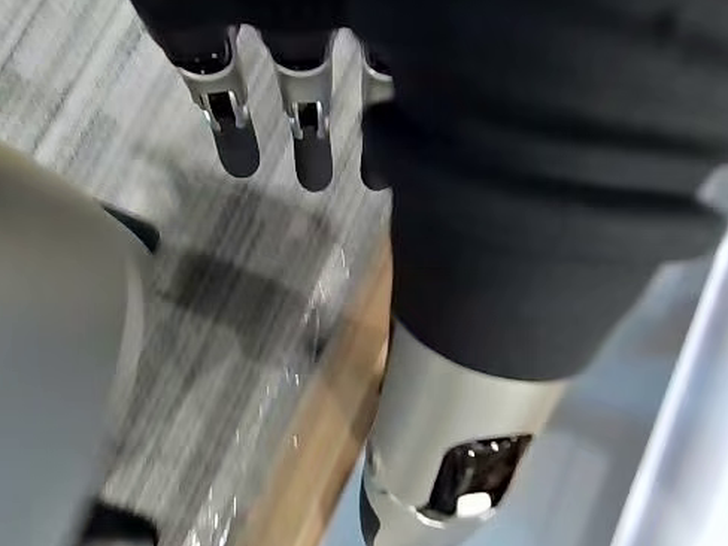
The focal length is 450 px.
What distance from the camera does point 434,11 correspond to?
0.179 ft

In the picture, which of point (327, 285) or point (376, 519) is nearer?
point (376, 519)

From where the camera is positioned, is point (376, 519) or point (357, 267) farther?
point (357, 267)

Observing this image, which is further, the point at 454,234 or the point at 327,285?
the point at 327,285

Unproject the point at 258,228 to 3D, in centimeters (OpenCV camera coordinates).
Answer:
(-13.2, -5.5, 56.9)

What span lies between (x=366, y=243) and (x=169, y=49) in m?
0.479

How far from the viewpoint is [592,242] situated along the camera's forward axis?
0.061 meters

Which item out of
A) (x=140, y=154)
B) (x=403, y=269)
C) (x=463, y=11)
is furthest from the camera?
(x=140, y=154)

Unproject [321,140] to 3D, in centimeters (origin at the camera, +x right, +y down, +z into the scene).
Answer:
(-1.6, -5.0, 17.5)

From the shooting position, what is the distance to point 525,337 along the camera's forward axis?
0.071 metres

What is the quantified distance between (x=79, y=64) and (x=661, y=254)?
2.214ft

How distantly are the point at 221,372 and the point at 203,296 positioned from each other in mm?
94

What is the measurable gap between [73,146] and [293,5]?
574 mm

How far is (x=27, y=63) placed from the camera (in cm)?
55.0

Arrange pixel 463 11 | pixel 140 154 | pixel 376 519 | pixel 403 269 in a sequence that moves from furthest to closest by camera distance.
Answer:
pixel 140 154 > pixel 376 519 > pixel 403 269 > pixel 463 11

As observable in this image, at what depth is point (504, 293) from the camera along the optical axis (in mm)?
68

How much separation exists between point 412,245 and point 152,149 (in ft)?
1.858

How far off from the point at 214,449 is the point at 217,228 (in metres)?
0.266

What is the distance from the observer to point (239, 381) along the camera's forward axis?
1.784 ft

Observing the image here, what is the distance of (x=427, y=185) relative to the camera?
0.214ft

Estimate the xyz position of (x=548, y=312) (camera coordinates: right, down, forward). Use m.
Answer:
(0.028, 0.006, 0.068)

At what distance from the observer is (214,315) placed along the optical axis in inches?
21.43

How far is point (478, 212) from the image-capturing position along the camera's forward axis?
0.063 metres
